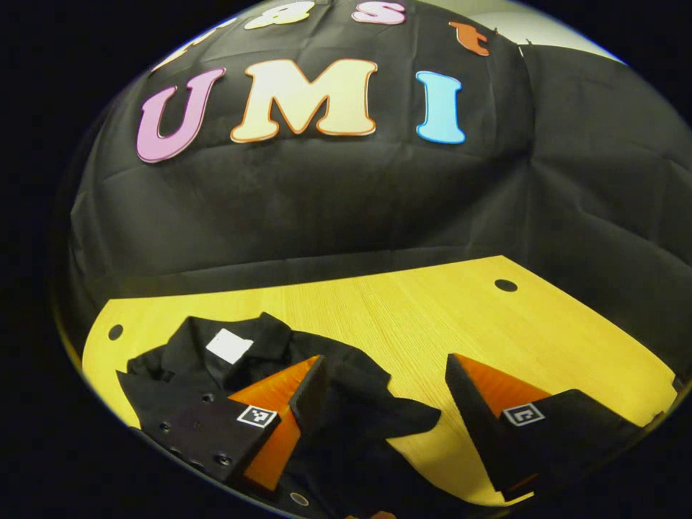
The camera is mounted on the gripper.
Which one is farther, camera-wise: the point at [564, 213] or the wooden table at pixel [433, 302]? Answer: point at [564, 213]
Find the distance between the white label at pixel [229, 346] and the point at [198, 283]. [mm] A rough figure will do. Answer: 366
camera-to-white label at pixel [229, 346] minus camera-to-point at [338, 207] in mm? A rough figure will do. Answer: -256
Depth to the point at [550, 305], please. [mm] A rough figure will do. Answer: 302
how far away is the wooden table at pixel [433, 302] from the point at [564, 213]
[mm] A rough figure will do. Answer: 549
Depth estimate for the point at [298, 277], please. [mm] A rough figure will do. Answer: 604
